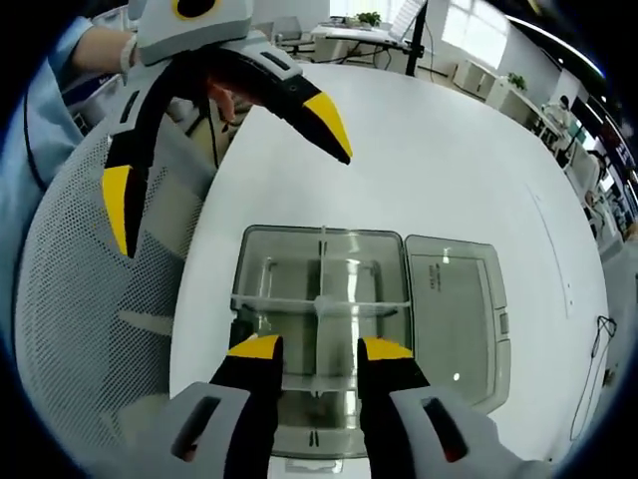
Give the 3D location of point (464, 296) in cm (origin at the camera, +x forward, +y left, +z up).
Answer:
(14.6, -12.3, -4.5)

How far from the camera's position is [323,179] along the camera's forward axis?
0.761 ft

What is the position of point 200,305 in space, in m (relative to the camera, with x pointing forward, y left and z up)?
(0.164, 0.108, -0.055)

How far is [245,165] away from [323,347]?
22.5 centimetres

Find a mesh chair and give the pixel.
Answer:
(89, 330)

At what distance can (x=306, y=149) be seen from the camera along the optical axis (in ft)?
0.84

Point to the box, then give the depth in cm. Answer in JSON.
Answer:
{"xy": [289, 261], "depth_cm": 18.5}

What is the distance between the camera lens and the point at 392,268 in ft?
0.52

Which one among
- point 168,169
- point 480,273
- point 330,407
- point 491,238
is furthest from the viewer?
point 491,238

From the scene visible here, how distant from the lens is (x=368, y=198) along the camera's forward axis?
8.69 inches

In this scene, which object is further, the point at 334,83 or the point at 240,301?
the point at 334,83

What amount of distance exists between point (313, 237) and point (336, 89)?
15.29 inches

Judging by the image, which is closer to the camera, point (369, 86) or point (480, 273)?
point (480, 273)

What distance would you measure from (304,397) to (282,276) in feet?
0.34

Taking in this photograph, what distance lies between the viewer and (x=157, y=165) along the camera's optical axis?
0.17m

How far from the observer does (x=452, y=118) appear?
34.4 centimetres

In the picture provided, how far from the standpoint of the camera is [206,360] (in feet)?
0.47

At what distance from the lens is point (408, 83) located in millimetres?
428

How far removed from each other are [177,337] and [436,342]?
0.22m
